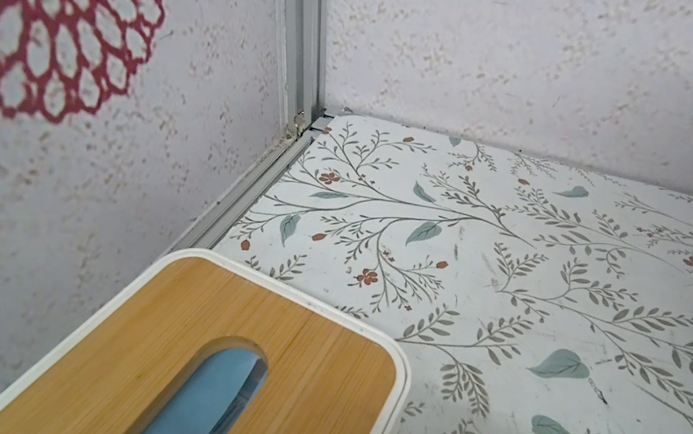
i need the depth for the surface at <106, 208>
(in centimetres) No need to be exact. 29 cm
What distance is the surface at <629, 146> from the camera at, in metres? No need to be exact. 0.39 m
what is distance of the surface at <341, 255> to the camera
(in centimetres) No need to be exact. 29 cm
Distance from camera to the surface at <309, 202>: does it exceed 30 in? no
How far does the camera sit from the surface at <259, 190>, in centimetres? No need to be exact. 36 cm
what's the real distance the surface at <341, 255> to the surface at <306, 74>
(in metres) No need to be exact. 0.24 m
